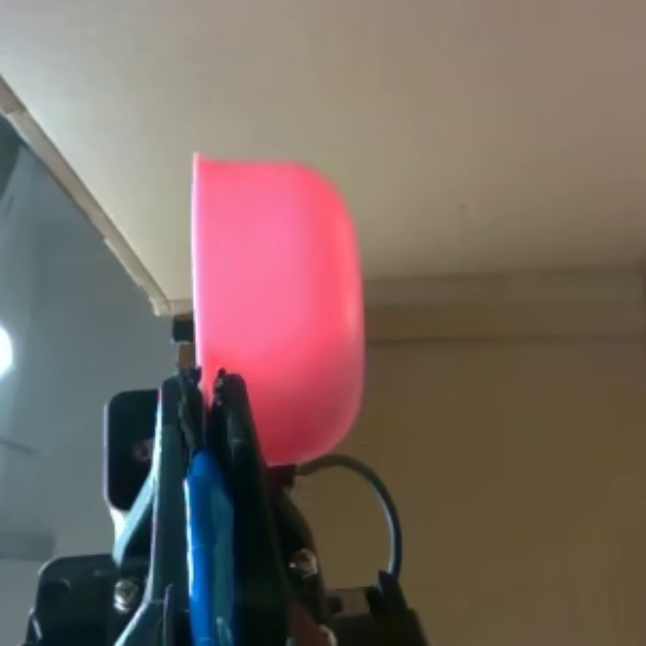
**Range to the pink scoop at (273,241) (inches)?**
Looks like 5.0 in.

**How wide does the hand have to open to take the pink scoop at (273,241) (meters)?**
I'd estimate 0.032 m.

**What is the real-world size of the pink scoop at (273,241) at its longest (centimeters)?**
It's 5.9 cm long.

